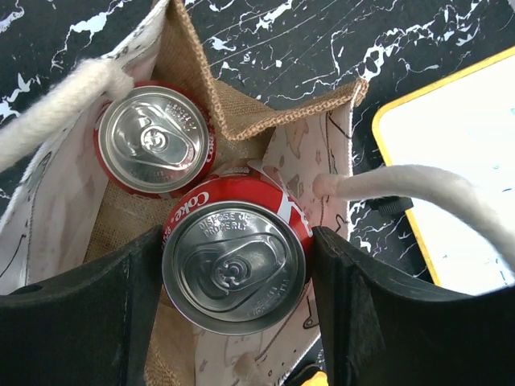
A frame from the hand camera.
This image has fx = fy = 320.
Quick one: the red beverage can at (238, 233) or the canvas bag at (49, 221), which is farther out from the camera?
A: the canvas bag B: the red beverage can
A

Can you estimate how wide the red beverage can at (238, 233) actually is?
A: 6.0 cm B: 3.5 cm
A

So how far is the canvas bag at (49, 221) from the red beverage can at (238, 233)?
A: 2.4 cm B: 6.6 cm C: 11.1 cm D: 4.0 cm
C

